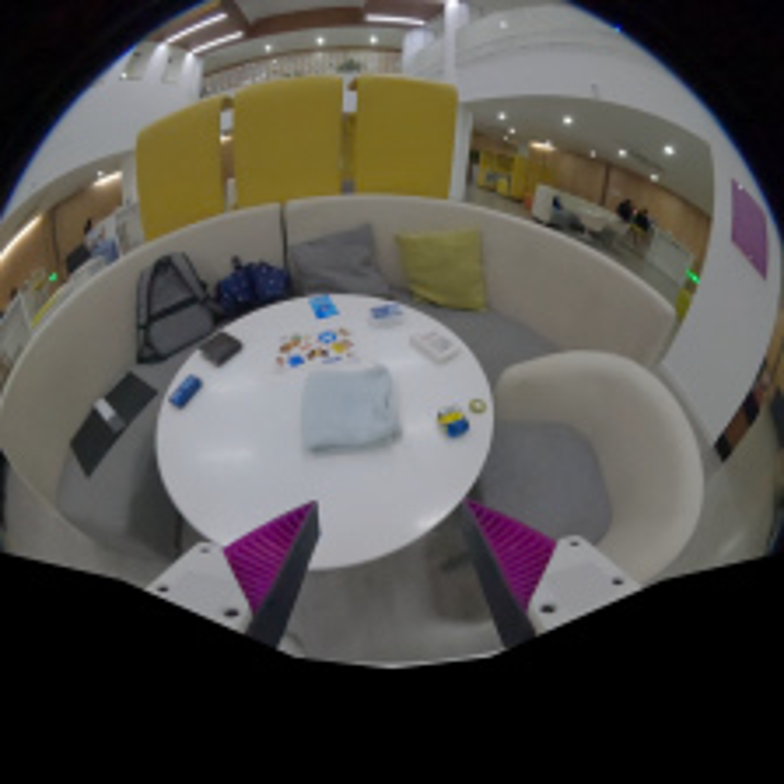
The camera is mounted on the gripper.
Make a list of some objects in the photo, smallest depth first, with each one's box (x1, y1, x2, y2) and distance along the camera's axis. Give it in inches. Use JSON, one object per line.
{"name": "blue and yellow object", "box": [438, 406, 469, 438], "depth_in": 23.8}
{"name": "blue can", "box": [168, 374, 203, 410], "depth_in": 24.6}
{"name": "folded light blue cloth", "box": [301, 364, 399, 452], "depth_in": 24.6}
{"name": "black wallet", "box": [200, 332, 242, 368], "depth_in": 29.0}
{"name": "white box", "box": [410, 332, 458, 364], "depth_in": 30.2}
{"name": "sticker sheet", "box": [276, 326, 357, 371], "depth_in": 31.3}
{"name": "blue packet", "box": [308, 294, 340, 318], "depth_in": 36.4}
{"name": "gray backpack", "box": [136, 252, 217, 364], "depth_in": 42.8}
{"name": "gray pillow", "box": [290, 224, 392, 298], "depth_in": 52.5}
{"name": "yellow-green pillow", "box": [396, 231, 486, 312], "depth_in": 52.9}

